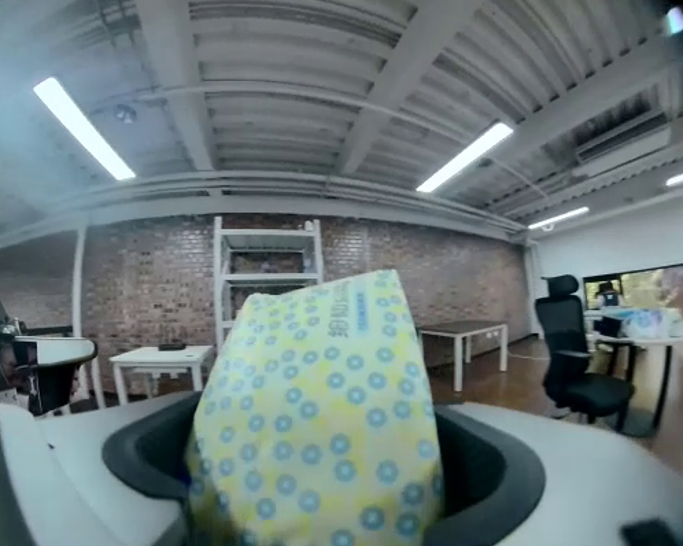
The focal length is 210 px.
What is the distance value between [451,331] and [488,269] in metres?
2.296

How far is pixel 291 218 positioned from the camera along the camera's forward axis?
2595 mm

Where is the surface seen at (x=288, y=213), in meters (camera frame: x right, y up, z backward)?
(-0.658, 0.774, -2.569)

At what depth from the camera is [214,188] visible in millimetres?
2148

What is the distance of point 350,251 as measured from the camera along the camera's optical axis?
9.175 feet

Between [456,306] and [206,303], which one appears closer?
[206,303]

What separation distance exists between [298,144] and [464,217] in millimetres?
3087

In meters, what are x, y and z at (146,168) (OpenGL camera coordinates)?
(-2.328, 1.399, -1.789)

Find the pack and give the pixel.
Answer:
[317,457]

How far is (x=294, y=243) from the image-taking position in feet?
7.278

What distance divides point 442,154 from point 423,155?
0.250 metres

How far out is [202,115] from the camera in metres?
1.305

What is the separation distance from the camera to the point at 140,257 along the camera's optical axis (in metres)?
1.840

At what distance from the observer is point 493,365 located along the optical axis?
2735 millimetres

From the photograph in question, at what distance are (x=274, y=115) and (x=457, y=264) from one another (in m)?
3.433

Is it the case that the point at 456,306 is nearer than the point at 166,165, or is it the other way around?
the point at 166,165

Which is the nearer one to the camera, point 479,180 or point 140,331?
point 140,331

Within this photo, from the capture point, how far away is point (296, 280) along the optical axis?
2.142 metres
